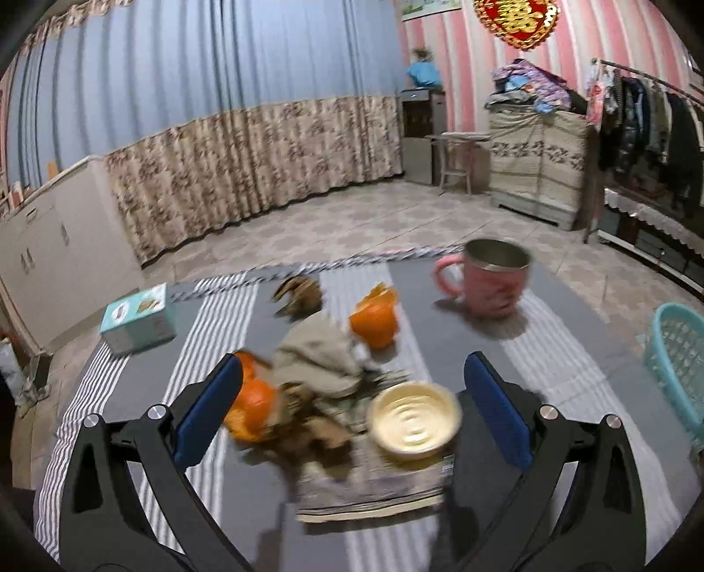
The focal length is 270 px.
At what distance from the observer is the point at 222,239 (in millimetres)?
1917

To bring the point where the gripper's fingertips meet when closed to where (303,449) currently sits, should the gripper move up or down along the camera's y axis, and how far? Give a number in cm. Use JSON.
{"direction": "down", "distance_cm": 7.4}

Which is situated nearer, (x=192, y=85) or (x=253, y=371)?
(x=253, y=371)

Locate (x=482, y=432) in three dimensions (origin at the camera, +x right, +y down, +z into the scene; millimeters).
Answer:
(91, 107, 152)

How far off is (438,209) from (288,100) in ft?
5.121

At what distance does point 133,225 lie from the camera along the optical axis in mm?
1515

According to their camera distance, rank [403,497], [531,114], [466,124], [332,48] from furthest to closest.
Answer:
[466,124]
[332,48]
[531,114]
[403,497]

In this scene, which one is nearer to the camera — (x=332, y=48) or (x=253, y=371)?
(x=253, y=371)

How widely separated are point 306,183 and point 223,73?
4.239ft

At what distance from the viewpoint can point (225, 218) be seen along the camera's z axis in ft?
6.705

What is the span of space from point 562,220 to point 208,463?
7.231 feet

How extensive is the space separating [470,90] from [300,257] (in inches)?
89.51

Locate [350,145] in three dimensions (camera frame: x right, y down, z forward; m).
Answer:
(-0.011, -1.323, 2.452)

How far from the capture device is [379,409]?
0.582 ft

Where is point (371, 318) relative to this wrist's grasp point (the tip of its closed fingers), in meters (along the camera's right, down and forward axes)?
(0.018, -0.001, 0.109)

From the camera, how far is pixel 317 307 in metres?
0.318

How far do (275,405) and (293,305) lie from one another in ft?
0.543

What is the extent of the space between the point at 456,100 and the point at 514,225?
150.6 cm

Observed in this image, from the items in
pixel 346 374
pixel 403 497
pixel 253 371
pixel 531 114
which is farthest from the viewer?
pixel 531 114

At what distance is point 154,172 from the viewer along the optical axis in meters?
1.509

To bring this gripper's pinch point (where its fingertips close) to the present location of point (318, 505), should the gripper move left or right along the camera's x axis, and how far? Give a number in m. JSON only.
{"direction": "left", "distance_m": 0.020}

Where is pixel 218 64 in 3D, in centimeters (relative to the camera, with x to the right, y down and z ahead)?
(-102.0, -165.5, 140.2)

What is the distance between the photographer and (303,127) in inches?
83.69

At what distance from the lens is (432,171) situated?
8.205ft

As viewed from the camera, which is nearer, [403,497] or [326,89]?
[403,497]

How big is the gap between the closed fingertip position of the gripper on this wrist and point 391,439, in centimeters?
8.4

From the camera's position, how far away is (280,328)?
0.292m
